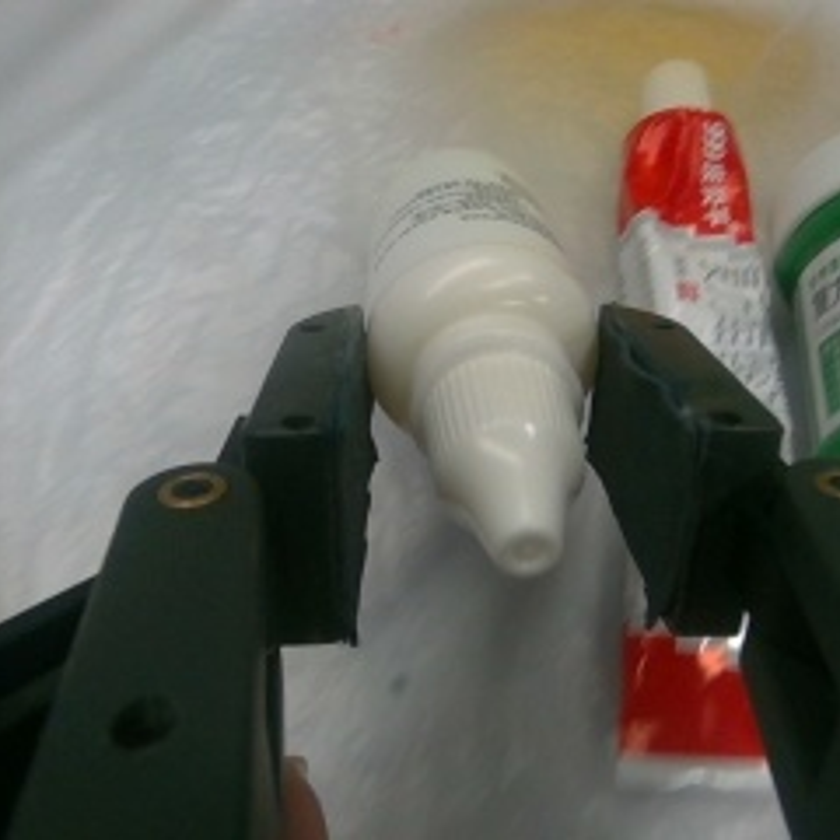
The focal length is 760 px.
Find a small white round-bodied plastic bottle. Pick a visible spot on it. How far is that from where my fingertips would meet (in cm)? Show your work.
Where the fingertips would meet: pixel (475, 387), depth ≈ 10.8 cm
Small white round-bodied plastic bottle: pixel (481, 306), depth ≈ 10.0 cm
Ahead = object depth − fingertip depth = 10.0 − 10.8 = -0.8 cm
Right of the fingertips ≈ 0.0 cm
Down from the fingertips ≈ -1.0 cm
Total distance = √(ahead² + right² + down²) = √((-0.8)² + 0.0² + (-1.0)²) = 1.3 cm
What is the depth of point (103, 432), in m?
0.132
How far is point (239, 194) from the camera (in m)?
0.158
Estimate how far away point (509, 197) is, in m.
0.120
